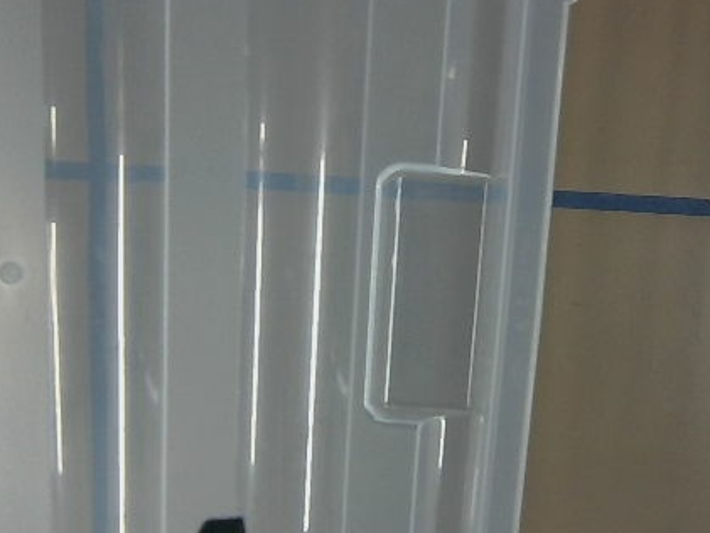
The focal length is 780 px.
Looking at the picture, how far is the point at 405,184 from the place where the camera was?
1.416 ft

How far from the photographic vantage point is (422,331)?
1.474 ft

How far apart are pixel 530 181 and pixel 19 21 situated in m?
0.309

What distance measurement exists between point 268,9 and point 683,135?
237 mm

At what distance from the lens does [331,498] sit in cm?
47.4

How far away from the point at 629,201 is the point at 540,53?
22.6cm

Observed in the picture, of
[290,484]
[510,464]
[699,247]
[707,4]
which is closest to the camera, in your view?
[510,464]

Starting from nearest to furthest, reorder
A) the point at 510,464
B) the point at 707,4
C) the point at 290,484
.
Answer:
the point at 510,464 → the point at 707,4 → the point at 290,484

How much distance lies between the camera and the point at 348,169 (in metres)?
0.431

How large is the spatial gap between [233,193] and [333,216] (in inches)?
2.20

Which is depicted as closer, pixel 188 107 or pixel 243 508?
pixel 188 107

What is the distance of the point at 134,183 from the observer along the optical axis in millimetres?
437

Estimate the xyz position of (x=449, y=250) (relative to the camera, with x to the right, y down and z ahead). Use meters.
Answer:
(0.053, -0.009, 0.438)

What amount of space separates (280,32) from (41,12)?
124 mm

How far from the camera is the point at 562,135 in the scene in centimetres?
42.2

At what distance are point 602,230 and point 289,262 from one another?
0.179m

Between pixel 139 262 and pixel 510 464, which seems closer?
pixel 510 464

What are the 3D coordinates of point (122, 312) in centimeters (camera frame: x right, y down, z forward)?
(-13.0, 2.6, 45.3)

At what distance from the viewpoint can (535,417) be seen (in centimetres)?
45.8

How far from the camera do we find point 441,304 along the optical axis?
0.445 meters

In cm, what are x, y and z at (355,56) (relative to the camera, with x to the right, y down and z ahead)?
(0.0, -11.3, 41.8)

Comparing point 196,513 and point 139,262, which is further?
point 196,513

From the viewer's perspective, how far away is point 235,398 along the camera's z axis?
0.462 m
